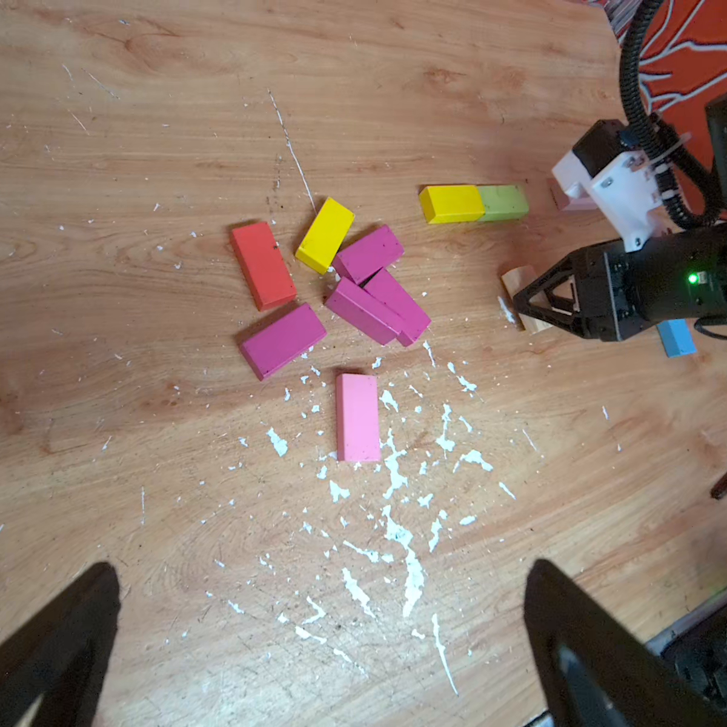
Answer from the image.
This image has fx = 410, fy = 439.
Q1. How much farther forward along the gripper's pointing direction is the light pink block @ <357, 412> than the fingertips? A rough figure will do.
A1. Roughly 19 cm

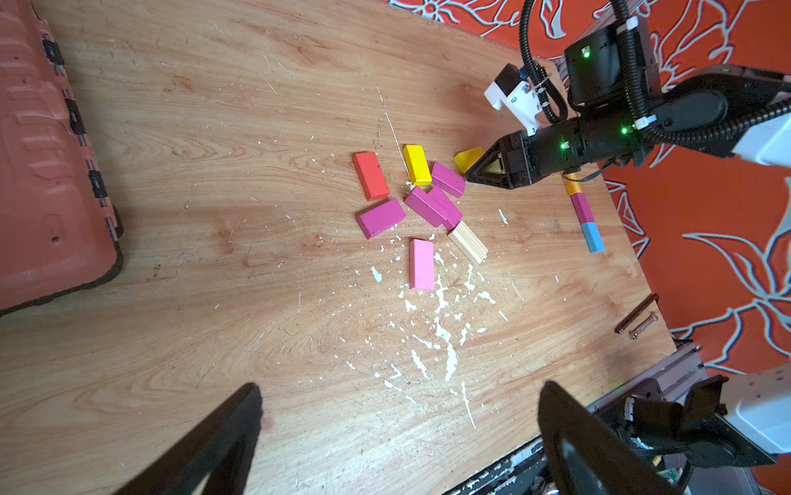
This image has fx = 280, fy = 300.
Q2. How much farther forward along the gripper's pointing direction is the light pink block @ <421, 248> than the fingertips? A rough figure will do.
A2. Roughly 25 cm

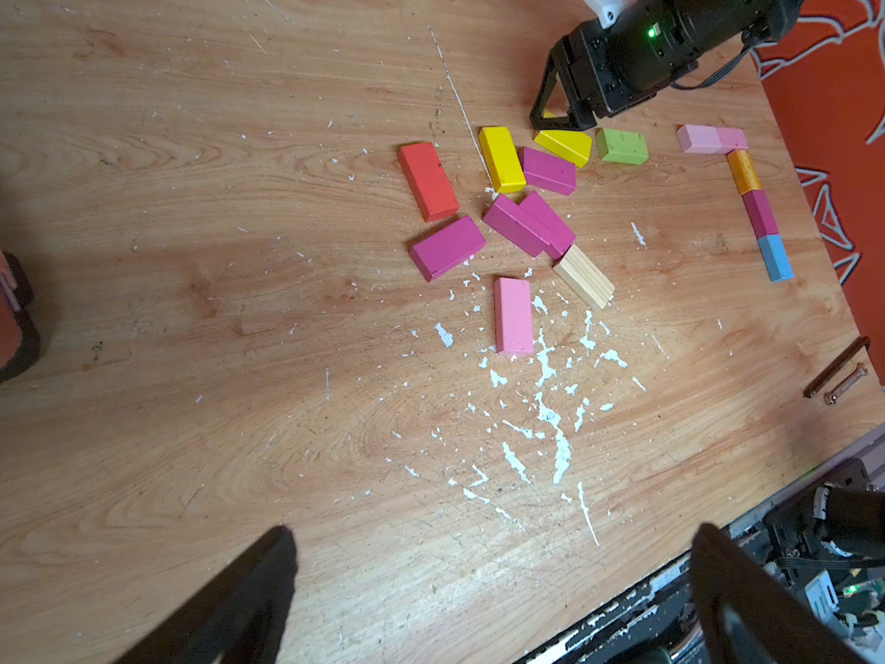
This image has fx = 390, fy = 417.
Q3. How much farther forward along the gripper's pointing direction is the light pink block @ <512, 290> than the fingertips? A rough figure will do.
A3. Roughly 25 cm

